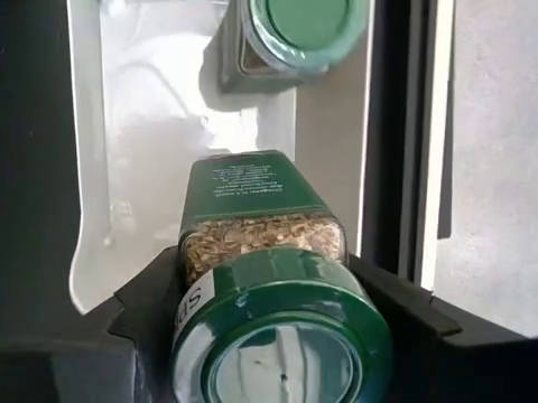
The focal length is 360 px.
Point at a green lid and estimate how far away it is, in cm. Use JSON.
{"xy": [308, 21], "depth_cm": 12.9}
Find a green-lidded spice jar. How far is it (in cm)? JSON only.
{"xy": [281, 339], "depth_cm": 6.7}
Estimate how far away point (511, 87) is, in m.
1.243
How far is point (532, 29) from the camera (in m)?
1.224
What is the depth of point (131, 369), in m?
0.063
